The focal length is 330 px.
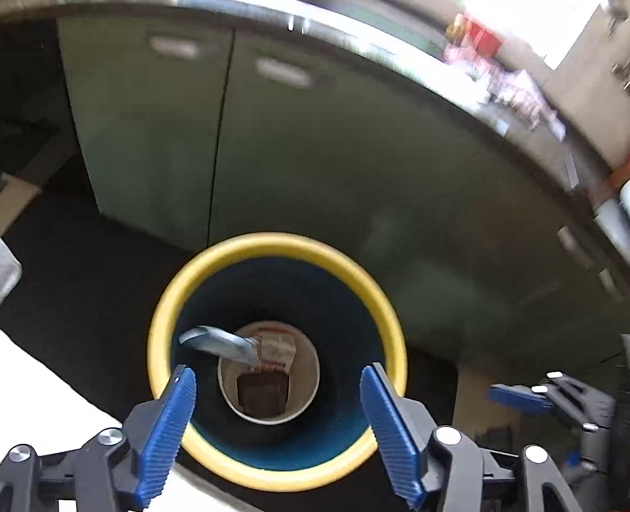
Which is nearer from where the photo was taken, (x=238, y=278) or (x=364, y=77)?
(x=238, y=278)

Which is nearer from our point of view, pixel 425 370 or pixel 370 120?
pixel 370 120

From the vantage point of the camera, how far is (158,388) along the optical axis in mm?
217

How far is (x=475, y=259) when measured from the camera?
63.5 cm

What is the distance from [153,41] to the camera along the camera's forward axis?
1.349 feet

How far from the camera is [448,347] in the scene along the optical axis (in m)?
0.970

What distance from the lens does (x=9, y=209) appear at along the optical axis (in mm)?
832

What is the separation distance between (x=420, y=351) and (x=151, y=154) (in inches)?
39.79

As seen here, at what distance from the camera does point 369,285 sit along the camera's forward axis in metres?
0.335

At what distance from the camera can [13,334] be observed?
658 mm

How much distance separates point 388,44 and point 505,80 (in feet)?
1.221

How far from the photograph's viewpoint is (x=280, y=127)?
1.731 ft

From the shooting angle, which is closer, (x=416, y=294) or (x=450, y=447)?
(x=450, y=447)

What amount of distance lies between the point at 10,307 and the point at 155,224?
57.4 centimetres

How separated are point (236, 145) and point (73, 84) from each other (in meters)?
0.419

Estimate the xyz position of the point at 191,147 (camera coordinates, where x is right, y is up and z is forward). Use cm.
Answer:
(-24.2, 22.6, 60.7)

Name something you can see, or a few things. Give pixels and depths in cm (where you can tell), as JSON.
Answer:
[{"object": "white paper cup", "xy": [304, 398], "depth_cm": 39.8}, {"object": "long silver-blue wrapper", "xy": [223, 345]}]

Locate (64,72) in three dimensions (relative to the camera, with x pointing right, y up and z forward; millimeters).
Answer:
(-516, 427, 472)
